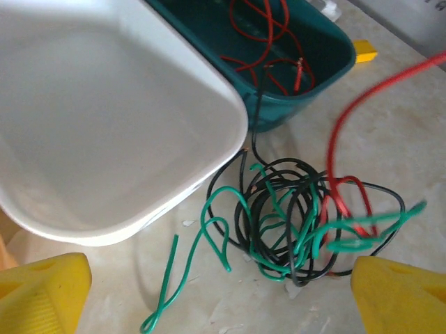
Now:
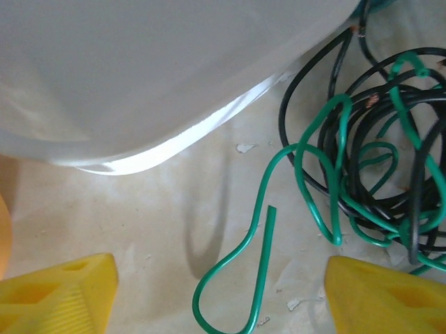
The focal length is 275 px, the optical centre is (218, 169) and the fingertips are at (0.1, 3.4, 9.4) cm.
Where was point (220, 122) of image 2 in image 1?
[171, 206]
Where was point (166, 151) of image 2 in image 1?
[134, 228]
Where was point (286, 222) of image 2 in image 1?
[216, 274]
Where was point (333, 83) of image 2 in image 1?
[241, 176]
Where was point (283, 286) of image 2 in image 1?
[215, 319]
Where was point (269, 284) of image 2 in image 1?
[205, 317]
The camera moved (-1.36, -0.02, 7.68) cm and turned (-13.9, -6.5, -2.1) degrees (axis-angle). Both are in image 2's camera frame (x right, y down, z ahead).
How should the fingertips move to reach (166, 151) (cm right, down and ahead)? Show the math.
Match in image 1: (134, 228)
Lens distortion: small
Without the rotation = (134, 228) rotated by (13.9, 6.5, 2.1) degrees = (168, 157)
Shift in y = 157 - 151 = 6 px, too small to triangulate
Depth ≈ 13.6 cm
Right of the camera = (x - centre x) · depth / focal length = (166 - 218) · 13.6 / 275 = -2.6 cm
Down from the camera = (y - centre y) · depth / focal length = (151 - 169) · 13.6 / 275 = -0.9 cm
From the fingertips = (right, down, depth) - fingertips = (-2.6, -0.9, 13.6) - (0.1, 3.4, 9.4) = (-2.7, -4.3, 4.2) cm
Is that point where the fingertips would close? no
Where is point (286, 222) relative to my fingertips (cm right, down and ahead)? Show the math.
Match in image 1: (216, 274)
Lens distortion: small
Without the rotation = (216, 274) rotated by (13.9, 6.5, 2.1) degrees = (244, 203)
Shift in x = 244 - 286 = -42 px
Pixels from centre = 244 - 218 = 26 px
Depth = (focal length · move right - pixels from centre · move ahead) / shift = (275 · (-1.36) - 26 · 7.68) / (-42) = (-374 - 199.68) / (-42) = -573.68 / (-42) = 13.7 cm
Right of the camera = (x - centre x) · depth / focal length = (286 - 218) · 13.7 / 275 = 3.4 cm
Down from the camera = (y - centre y) · depth / focal length = (222 - 169) · 13.7 / 275 = 2.6 cm
From the fingertips = (right, down, depth) - fingertips = (3.4, 2.6, 13.7) - (0.1, 3.4, 9.4) = (3.3, -0.8, 4.3) cm
Is that point where the fingertips would close? no
